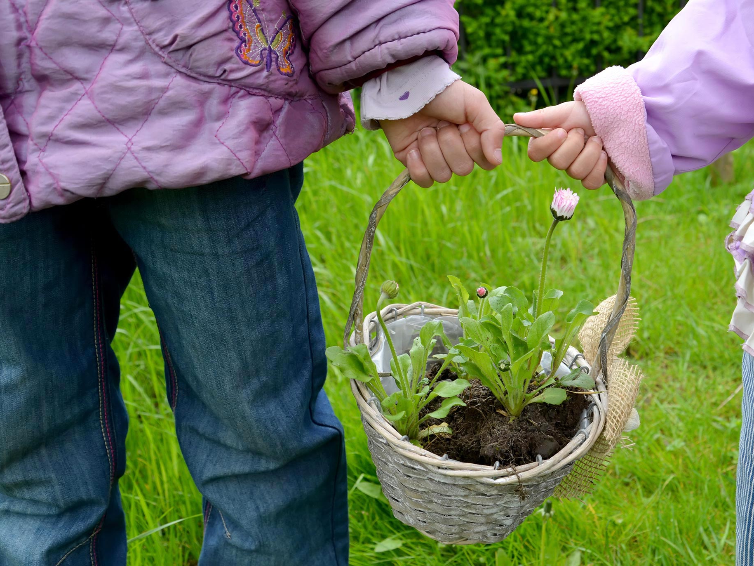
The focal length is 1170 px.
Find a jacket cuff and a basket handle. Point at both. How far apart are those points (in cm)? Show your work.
Jacket cuff: pixel (620, 127), depth ≈ 87.6 cm
Basket handle: pixel (624, 257), depth ≈ 88.4 cm
Difference across the image ≈ 9.7 cm
Depth difference = 88.4 - 87.6 = 0.8 cm
Distance = √(difference across the image² + depth difference²) = √(9.7² + 0.8²) = 9.7 cm
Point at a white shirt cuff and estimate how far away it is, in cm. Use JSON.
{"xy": [404, 90], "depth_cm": 86.2}
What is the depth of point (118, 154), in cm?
80.9
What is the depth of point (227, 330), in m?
0.90
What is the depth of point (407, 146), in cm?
90.7
